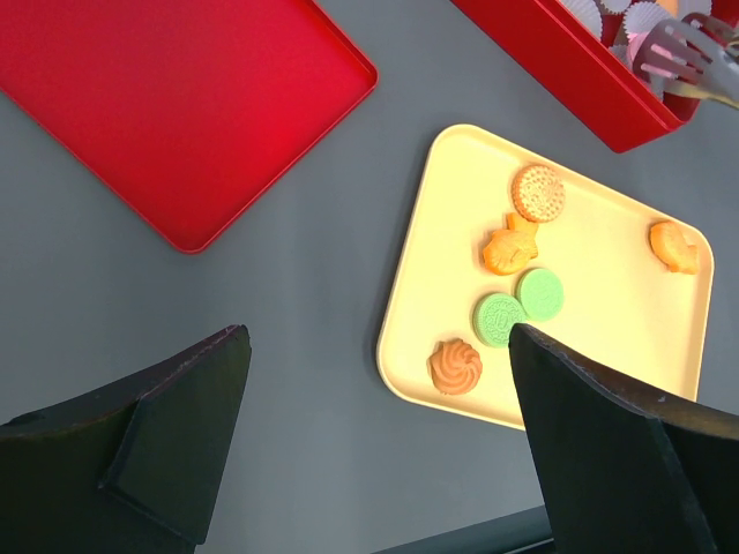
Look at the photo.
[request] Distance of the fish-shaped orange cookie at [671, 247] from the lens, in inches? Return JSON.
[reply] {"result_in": 15.9}
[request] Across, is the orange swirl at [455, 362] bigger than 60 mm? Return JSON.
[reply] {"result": false}
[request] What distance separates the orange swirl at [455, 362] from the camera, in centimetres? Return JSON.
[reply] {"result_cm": 33.6}
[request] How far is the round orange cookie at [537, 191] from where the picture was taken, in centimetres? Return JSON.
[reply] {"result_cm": 37.3}
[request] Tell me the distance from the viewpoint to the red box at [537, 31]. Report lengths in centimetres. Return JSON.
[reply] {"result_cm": 35.5}
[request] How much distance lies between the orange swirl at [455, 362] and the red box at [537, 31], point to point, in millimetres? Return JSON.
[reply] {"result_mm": 269}
